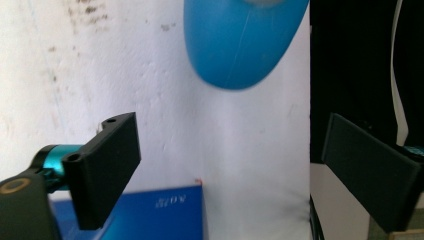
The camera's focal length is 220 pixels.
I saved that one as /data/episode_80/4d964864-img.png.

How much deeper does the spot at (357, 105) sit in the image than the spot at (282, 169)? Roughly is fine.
about 6 cm

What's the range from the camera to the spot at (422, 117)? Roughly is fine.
about 32 cm

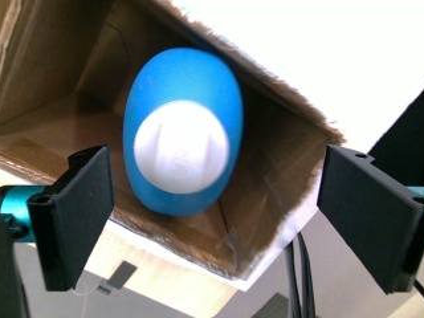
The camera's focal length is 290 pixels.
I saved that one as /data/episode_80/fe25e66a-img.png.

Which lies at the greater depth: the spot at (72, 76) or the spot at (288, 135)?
the spot at (72, 76)

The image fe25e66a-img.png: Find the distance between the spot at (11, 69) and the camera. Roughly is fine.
about 12 cm

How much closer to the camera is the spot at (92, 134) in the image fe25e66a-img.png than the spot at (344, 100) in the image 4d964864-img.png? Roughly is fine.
14 cm

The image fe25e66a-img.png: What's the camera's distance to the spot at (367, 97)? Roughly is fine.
about 31 cm

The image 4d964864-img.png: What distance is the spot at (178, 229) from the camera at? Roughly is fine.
about 20 cm

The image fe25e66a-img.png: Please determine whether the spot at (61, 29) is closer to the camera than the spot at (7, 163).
nope

